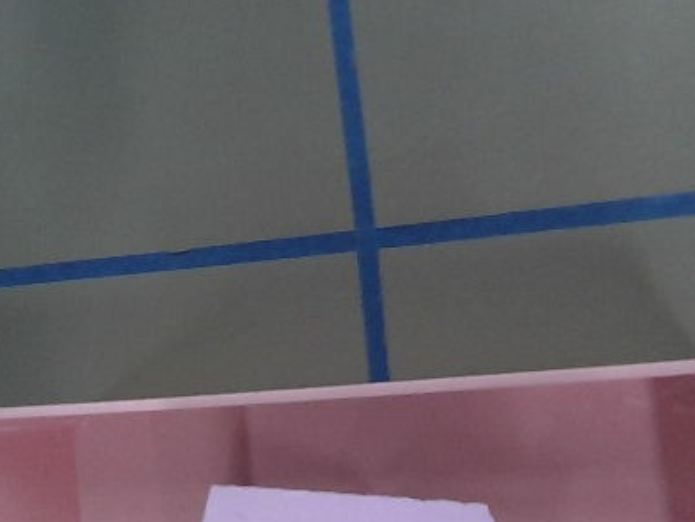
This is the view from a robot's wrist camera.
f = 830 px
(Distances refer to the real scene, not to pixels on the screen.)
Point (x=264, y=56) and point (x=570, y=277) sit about 18 cm from each other.
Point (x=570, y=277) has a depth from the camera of 37 cm.
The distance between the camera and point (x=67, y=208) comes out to 43 cm.
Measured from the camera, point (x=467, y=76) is 38 cm away.
